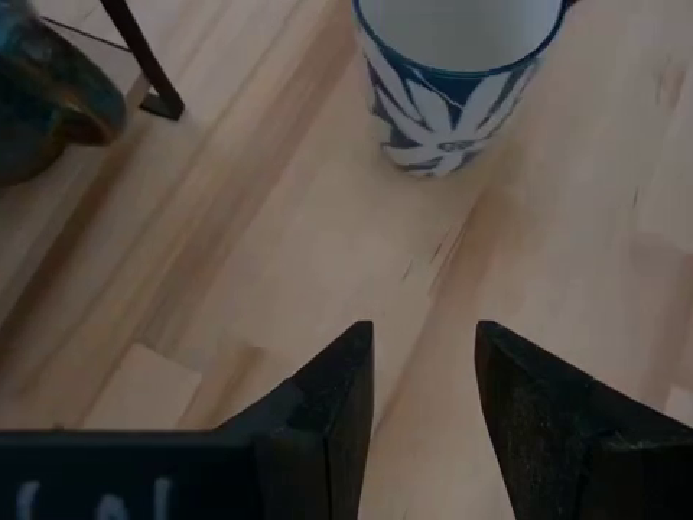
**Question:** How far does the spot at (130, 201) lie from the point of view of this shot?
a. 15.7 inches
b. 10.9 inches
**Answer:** b

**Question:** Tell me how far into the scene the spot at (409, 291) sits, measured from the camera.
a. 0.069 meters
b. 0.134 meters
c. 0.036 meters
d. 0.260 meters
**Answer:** d

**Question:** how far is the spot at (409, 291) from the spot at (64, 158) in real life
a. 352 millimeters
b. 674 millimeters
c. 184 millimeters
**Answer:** c

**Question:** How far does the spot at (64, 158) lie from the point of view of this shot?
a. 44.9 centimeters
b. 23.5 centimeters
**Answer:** b

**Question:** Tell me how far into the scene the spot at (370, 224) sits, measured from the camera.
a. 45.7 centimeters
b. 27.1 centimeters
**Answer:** b

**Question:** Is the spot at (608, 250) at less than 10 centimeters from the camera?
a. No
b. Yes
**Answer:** a

